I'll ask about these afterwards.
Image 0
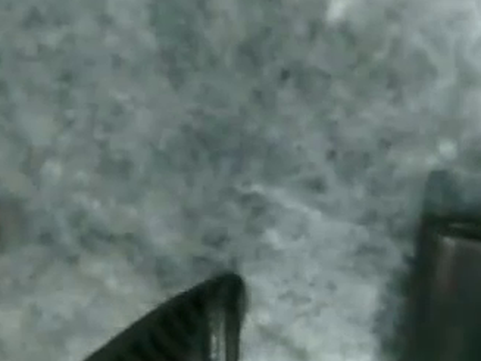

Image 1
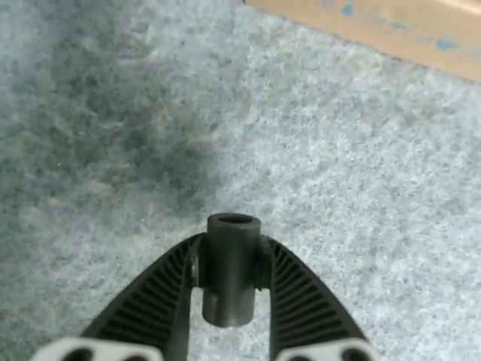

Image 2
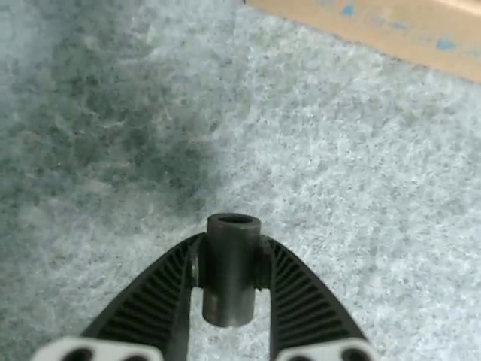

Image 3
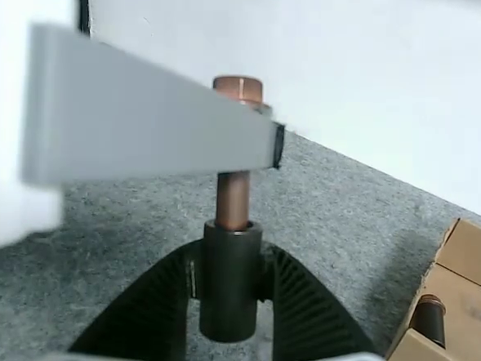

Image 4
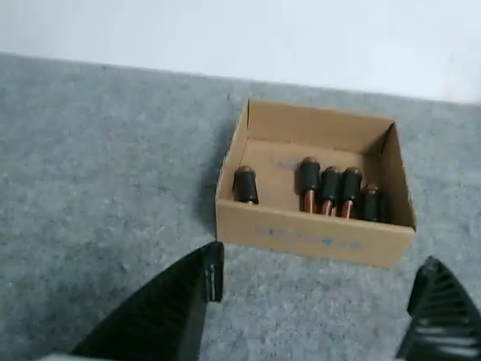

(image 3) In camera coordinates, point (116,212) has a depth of 31.7 cm.
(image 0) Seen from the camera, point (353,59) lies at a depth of 11.3 cm.
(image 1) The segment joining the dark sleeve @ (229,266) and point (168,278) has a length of 2.2 cm.
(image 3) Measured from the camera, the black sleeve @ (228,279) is 11.5 cm away.
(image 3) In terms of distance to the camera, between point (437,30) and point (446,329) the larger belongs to point (437,30).
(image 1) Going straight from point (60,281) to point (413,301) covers 17.6 cm.
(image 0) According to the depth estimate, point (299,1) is 11.2 cm from the camera.
